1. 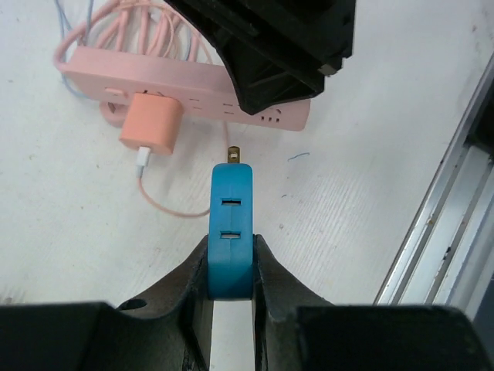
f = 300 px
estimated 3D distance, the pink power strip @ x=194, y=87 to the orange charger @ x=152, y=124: 0.04 m
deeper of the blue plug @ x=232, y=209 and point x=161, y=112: point x=161, y=112
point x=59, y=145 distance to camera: 0.31 m
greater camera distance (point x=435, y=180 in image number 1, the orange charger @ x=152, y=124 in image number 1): point x=435, y=180 in image number 1
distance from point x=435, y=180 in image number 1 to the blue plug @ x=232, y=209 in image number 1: 0.28 m
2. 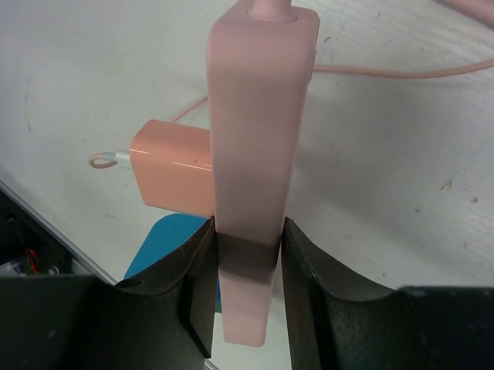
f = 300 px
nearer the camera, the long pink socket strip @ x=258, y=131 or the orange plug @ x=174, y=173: the long pink socket strip
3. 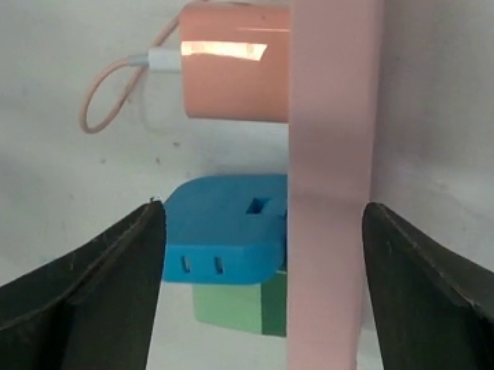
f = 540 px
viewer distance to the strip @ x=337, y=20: 0.16 m
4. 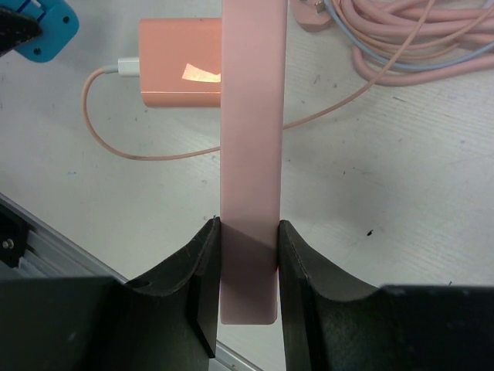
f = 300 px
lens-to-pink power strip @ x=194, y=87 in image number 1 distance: 0.22 m
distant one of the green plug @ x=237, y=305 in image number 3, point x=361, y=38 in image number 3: the green plug @ x=237, y=305 in image number 3
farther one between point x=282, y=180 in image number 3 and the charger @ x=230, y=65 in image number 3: point x=282, y=180 in image number 3
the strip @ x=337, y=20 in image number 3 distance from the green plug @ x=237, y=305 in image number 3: 0.13 m
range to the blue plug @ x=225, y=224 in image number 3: 0.21 m
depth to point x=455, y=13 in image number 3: 0.19 m
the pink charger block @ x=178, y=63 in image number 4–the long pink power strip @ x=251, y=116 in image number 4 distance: 0.04 m
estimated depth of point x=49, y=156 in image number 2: 0.33 m
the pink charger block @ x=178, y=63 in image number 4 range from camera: 0.13 m
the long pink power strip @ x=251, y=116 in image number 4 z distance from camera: 0.12 m
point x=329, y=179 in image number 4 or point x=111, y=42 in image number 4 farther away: point x=111, y=42 in image number 4
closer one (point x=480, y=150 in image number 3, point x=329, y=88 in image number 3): point x=329, y=88 in image number 3
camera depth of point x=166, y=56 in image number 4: 0.13 m
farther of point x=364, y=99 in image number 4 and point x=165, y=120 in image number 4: point x=165, y=120 in image number 4
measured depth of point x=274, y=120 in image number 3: 0.19 m
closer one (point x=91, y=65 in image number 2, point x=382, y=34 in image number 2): point x=382, y=34 in image number 2
